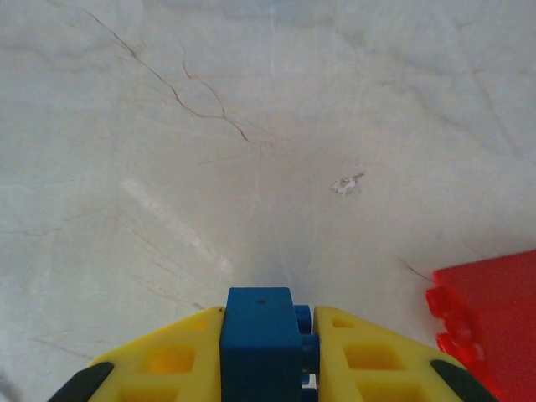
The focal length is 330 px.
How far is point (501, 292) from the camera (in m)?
0.089
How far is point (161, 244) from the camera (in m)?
0.126
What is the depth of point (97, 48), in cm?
12.0
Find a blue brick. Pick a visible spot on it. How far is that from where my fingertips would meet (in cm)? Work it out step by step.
Where the fingertips would meet: at (269, 326), depth ≈ 9.3 cm
Blue brick: at (261, 356), depth ≈ 7.4 cm
Forward = object depth - fingertip depth = 7.4 - 9.3 = -1.9 cm
Right of the fingertips ≈ -0.2 cm
Down from the fingertips ≈ 0.0 cm
Total distance = √(forward² + right² + down²) = √((-1.9)² + (-0.2)² + 0.0²) = 1.9 cm
